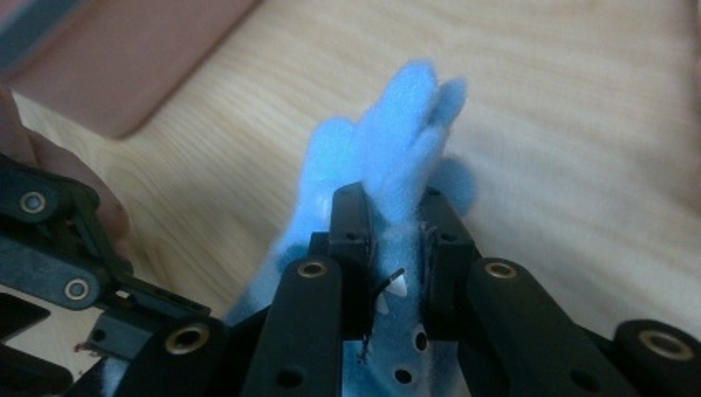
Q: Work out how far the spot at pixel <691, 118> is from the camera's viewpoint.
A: I'd estimate 128 mm.
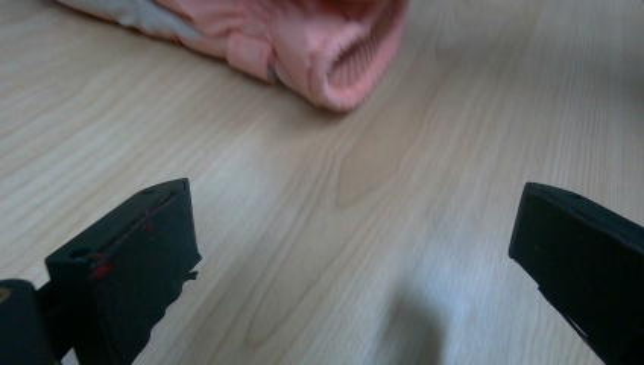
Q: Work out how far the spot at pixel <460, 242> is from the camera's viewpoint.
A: I'd estimate 129 mm.
